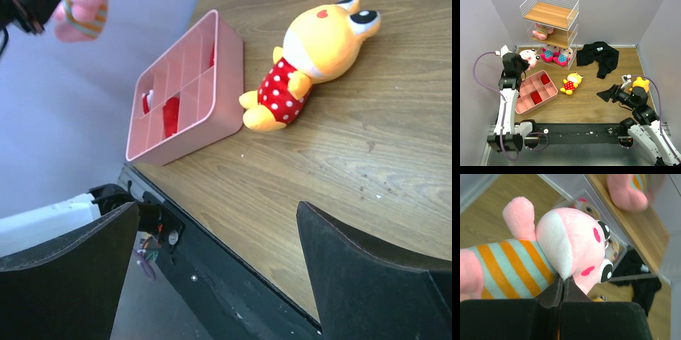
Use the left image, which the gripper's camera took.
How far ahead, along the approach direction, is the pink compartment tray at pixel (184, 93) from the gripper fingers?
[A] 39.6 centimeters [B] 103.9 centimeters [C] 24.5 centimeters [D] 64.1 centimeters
A
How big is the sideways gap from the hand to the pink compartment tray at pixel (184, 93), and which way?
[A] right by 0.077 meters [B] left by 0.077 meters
B
